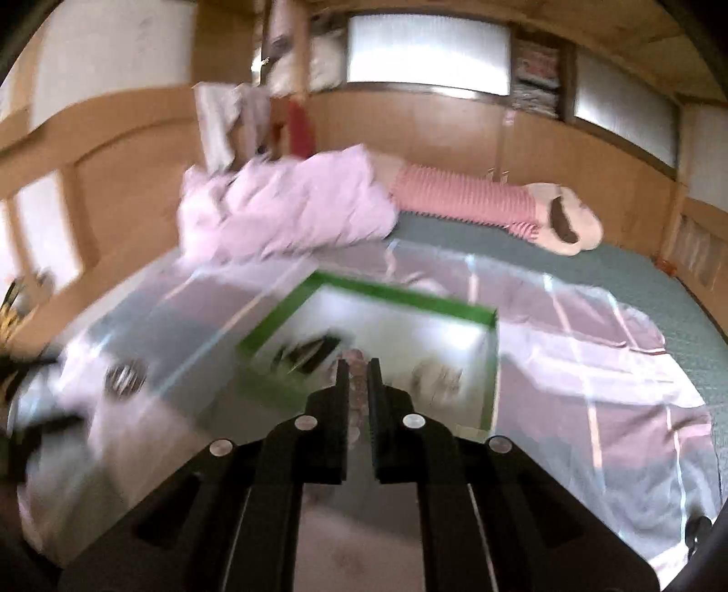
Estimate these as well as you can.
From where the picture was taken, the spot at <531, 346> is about 38.4 centimeters away.
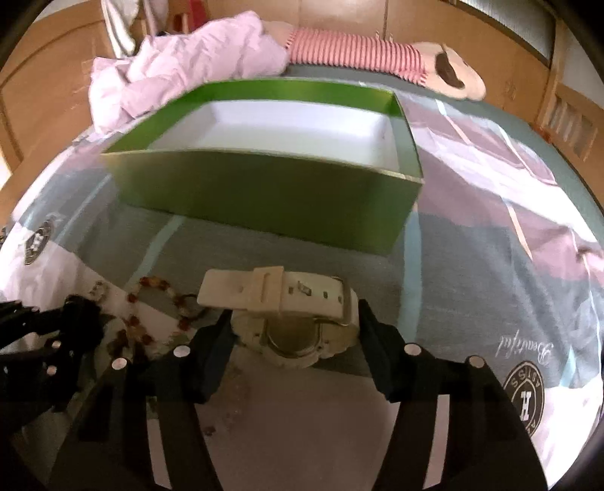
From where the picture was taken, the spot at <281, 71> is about 48.5 centimeters away.
